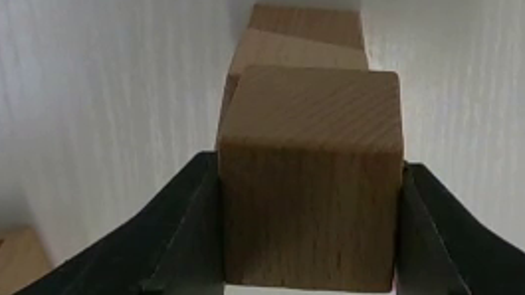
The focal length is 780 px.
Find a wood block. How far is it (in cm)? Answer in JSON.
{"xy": [312, 135], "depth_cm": 12.7}
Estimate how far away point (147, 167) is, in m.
0.226
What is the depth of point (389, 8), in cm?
20.9
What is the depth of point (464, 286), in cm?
8.5
